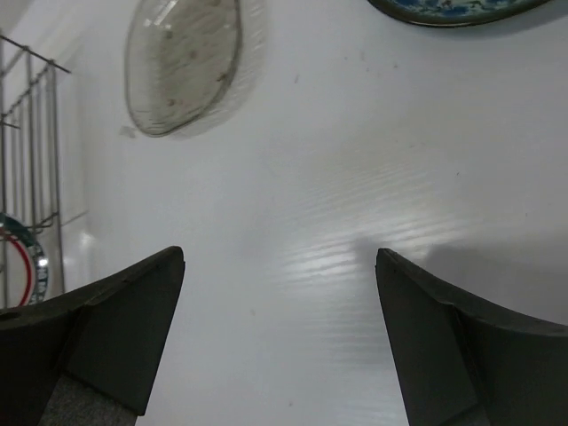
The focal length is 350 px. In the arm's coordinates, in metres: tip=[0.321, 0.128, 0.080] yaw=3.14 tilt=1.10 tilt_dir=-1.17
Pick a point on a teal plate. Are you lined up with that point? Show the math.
Teal plate: pixel (442, 13)
Going straight down, the gripper lands at: (350, 252)
Error right in the picture ≈ 0.057 m
Error up in the picture ≈ 0.117 m
Picture right, in the arm's axes = (cos(yaw), sin(yaw)) = (cos(3.14), sin(3.14)) = (-1.000, 0.002)
Picture up, in the arm's axes = (-sin(yaw), cos(yaw)) = (-0.002, -1.000)
Move = error right * picture right + error up * picture up = 0.057 * (-1.000, 0.002) + 0.117 * (-0.002, -1.000) = (-0.057, -0.117) m
Target = tip + move = (0.321, 0.128) + (-0.057, -0.117) = (0.264, 0.011) m
Length of the move = sqrt((-0.057)^2 + (-0.117)^2) = 0.130 m
Lined up (within 0.02 m)? 0.130 >= 0.02, so no
